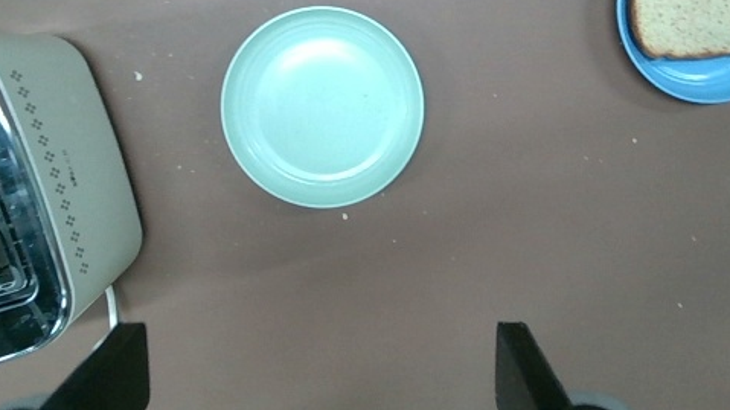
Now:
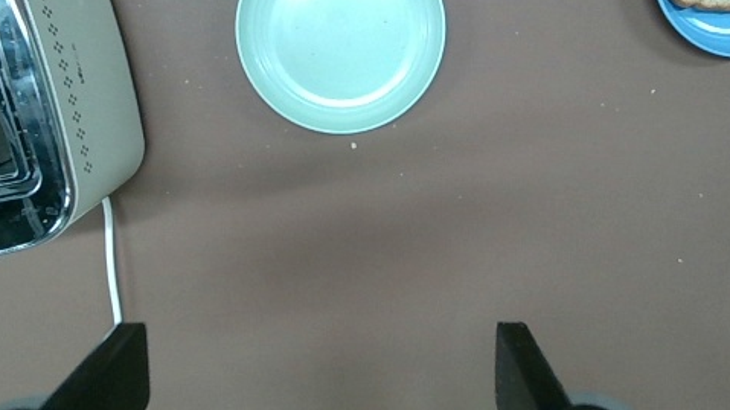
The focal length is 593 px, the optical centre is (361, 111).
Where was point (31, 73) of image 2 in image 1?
[23, 187]
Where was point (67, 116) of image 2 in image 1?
[61, 222]
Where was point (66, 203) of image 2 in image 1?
[63, 305]
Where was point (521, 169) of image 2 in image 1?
[512, 227]
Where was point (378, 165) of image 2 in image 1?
[371, 233]
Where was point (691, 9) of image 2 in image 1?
[662, 59]
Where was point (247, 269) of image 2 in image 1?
[250, 344]
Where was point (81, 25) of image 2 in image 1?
[72, 128]
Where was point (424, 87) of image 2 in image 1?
[408, 156]
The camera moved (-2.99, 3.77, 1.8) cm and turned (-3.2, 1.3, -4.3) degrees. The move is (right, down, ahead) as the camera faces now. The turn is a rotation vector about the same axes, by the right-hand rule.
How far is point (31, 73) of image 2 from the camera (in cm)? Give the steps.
Match in image 1: (23, 187)
Lens distortion: small
Corrected for the turn = (23, 187) rotated by (3.2, -1.3, 4.3) degrees = (3, 128)
Shift in y = 128 - 73 = 55 px
Pixels from centre = 128 - 111 = 17 px
Depth = (focal length · move down - pixels from centre · move ahead) / shift = (593 · 3.77 - 17 · 1.8) / 55 = (2235.61 - 30.6) / 55 = 2205.01 / 55 = 40.1 cm
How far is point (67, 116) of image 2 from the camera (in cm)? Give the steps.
Match in image 1: (61, 222)
Lens distortion: small
Corrected for the turn = (61, 222) rotated by (3.2, -1.3, 4.3) degrees = (40, 166)
Shift in y = 166 - 116 = 50 px
Pixels from centre = 166 - 111 = 55 px
Depth = (focal length · move down - pixels from centre · move ahead) / shift = (593 · 3.77 - 55 · 1.8) / 50 = (2235.61 - 99) / 50 = 2136.61 / 50 = 42.7 cm
